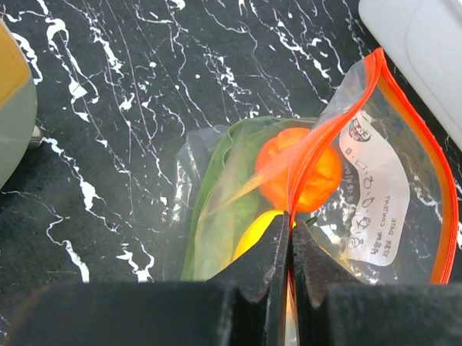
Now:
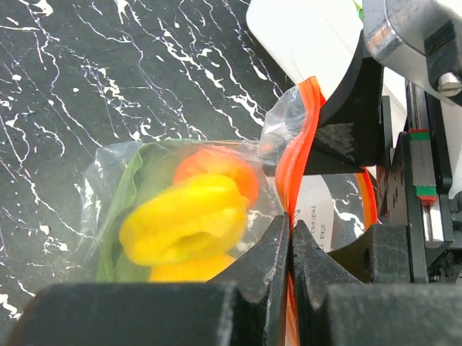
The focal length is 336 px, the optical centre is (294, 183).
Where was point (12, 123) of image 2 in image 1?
[146, 105]
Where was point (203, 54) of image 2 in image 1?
[313, 44]
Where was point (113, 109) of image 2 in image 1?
[227, 95]
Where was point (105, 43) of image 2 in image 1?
[225, 33]
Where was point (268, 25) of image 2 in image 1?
[381, 14]
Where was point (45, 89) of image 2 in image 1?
[174, 75]
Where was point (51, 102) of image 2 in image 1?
[177, 87]
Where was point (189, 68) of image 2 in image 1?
[298, 57]
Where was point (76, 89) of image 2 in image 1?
[197, 76]
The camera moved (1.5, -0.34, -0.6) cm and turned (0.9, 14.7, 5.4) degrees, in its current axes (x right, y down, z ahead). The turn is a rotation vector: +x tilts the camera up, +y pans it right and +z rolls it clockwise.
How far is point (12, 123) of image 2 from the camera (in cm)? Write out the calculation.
Same point in image 1: (146, 105)
Lens distortion: too large to triangulate
Estimated depth ~ 30.7 cm
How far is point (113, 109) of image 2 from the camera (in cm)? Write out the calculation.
Same point in image 1: (227, 95)
Lens distortion: small
Corrected for the turn = (227, 95) rotated by (-0.9, -14.7, -5.4) degrees = (122, 104)
Disparity in x = 122 - 113 = 9 px, too small to triangulate
Estimated depth ~ 35.6 cm
